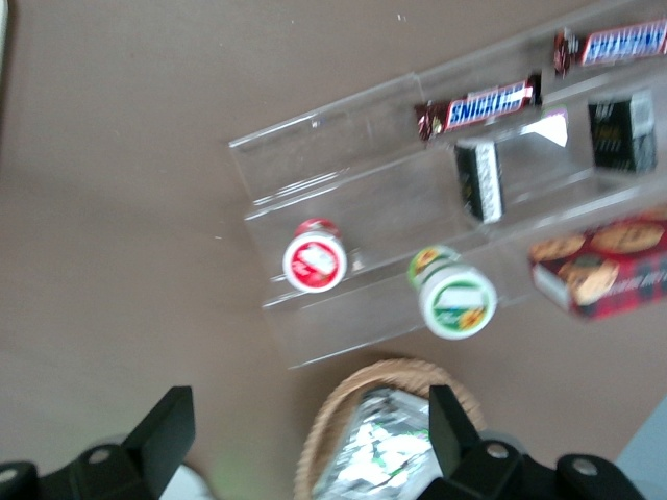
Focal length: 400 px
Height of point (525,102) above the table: 50 mm
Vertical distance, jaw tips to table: 382 mm
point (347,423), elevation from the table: 56 mm
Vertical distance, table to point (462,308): 224 mm
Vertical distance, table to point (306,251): 171 mm
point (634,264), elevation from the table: 233 mm
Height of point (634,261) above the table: 230 mm
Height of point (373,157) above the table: 0 mm
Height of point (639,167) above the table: 147 mm
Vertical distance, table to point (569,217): 148 mm
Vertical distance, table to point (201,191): 0 mm
